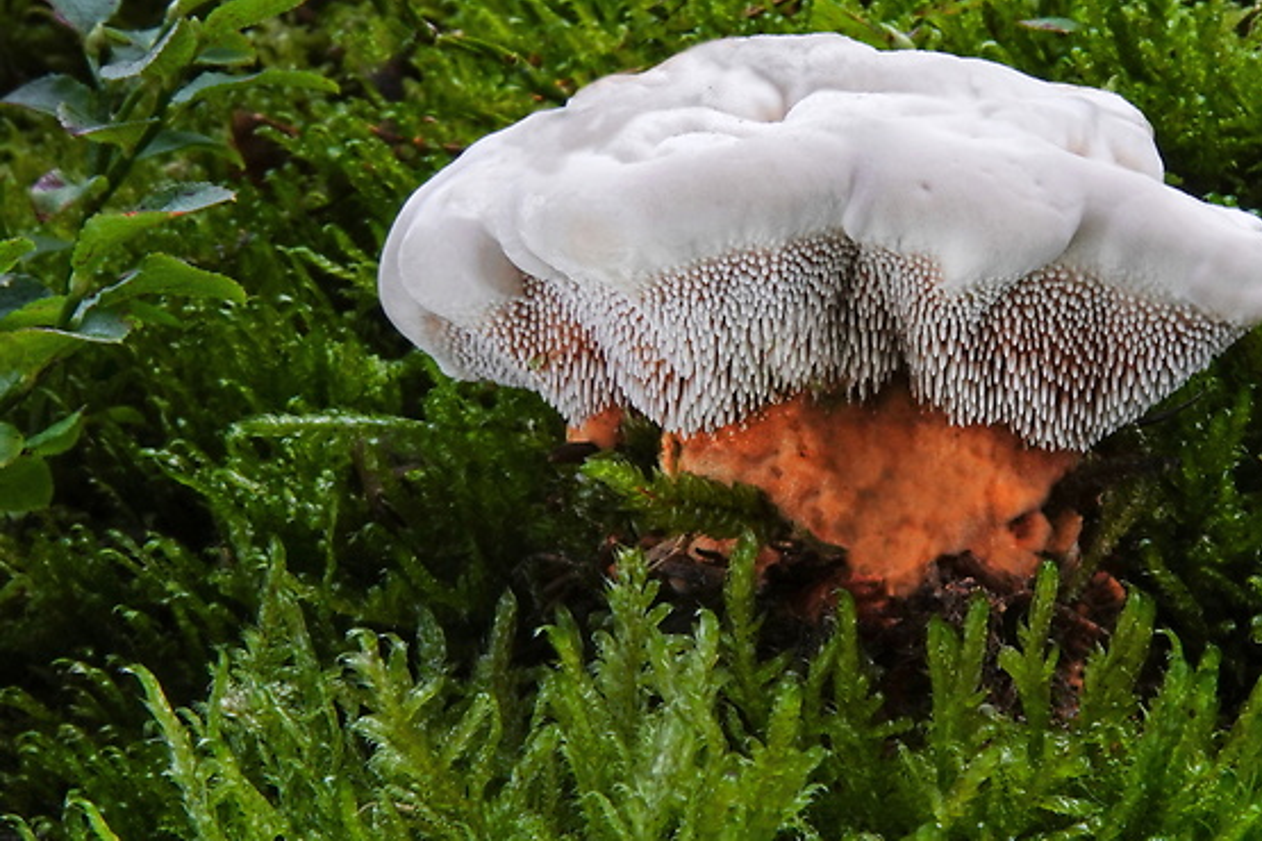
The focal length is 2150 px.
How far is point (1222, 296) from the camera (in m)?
0.215
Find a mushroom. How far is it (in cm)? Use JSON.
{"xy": [837, 280], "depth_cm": 22.1}
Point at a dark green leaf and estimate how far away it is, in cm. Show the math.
Location: (253, 78)
Edge pixels: (176, 94), (335, 82)
Size in pixels = sqrt((335 - 176)**2 + (94 - 82)**2) = 159 px
Actual size ~ 2.1 cm
Depth = focal length * actual size / size in pixels = 2150 * 2.1 / 159 = 28.4 cm
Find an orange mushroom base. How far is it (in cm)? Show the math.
Location: (890, 485)
Edge pixels: (580, 430), (1081, 521)
Size in pixels = sqrt((1081 - 580)**2 + (521 - 430)**2) = 509 px
Actual size ~ 5.7 cm
Depth = focal length * actual size / size in pixels = 2150 * 5.7 / 509 = 24.1 cm
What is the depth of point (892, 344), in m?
0.231
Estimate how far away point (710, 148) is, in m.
0.208
